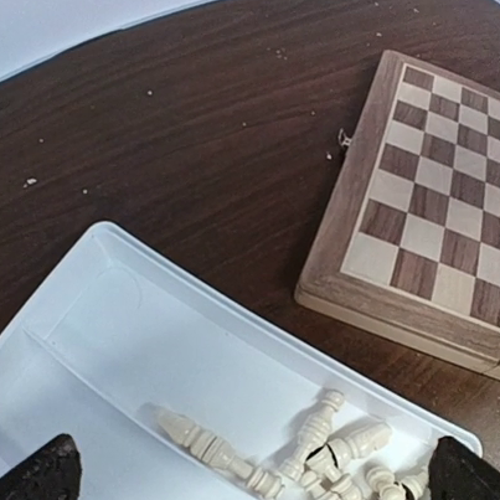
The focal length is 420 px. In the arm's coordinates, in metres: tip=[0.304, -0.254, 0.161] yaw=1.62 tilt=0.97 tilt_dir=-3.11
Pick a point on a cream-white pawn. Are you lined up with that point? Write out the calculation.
Cream-white pawn: pixel (206, 447)
Where the gripper would land if lowered vertically: (249, 472)
Error right in the image ≈ -0.024 m
Error up in the image ≈ 0.014 m
Image right, in the arm's axes = (cos(yaw), sin(yaw)) = (cos(1.62), sin(1.62)) = (-0.049, 0.999)
Image up, in the arm's axes = (-sin(yaw), cos(yaw)) = (-0.999, -0.049)
Move = error right × image right + error up × image up = -0.024 × (-0.049, 0.999) + 0.014 × (-0.999, -0.049) = (-0.013, -0.025) m
Goal = tip + move = (0.304, -0.254) + (-0.013, -0.025) = (0.291, -0.279) m
Distance to move = √((-0.013)² + (-0.025)²) = 0.028 m
Lined up (within 0.02 m)? 0.028 ≥ 0.02, so no
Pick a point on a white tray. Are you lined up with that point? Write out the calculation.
White tray: pixel (120, 335)
Where the gripper would land if lowered vertically: (249, 472)
Error right in the image ≈ -0.083 m
Error up in the image ≈ 0.081 m
Image right, in the arm's axes = (cos(yaw), sin(yaw)) = (cos(1.62), sin(1.62)) = (-0.049, 0.999)
Image up, in the arm's axes = (-sin(yaw), cos(yaw)) = (-0.999, -0.049)
Move = error right × image right + error up × image up = -0.083 × (-0.049, 0.999) + 0.081 × (-0.999, -0.049) = (-0.077, -0.087) m
Goal = tip + move = (0.304, -0.254) + (-0.077, -0.087) = (0.227, -0.341) m
Distance to move = √((-0.077)² + (-0.087)²) = 0.116 m
Lined up (within 0.02 m)? 0.116 ≥ 0.02, so no
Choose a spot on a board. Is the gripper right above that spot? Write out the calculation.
Board: pixel (427, 258)
Where the gripper would land if lowered vertically: (249, 472)
Error right in the image ≈ 0.118 m
Error up in the image ≈ 0.131 m
Image right, in the arm's axes = (cos(yaw), sin(yaw)) = (cos(1.62), sin(1.62)) = (-0.049, 0.999)
Image up, in the arm's axes = (-sin(yaw), cos(yaw)) = (-0.999, -0.049)
Move = error right × image right + error up × image up = 0.118 × (-0.049, 0.999) + 0.131 × (-0.999, -0.049) = (-0.137, 0.111) m
Goal = tip + move = (0.304, -0.254) + (-0.137, 0.111) = (0.167, -0.143) m
Distance to move = √((-0.137)² + 0.111²) = 0.176 m
Lined up (within 0.02 m)? 0.176 ≥ 0.02, so no
